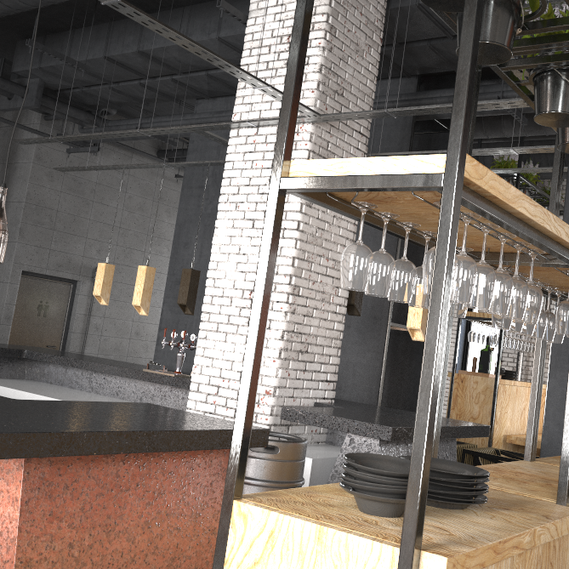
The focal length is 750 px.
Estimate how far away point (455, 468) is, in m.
2.477
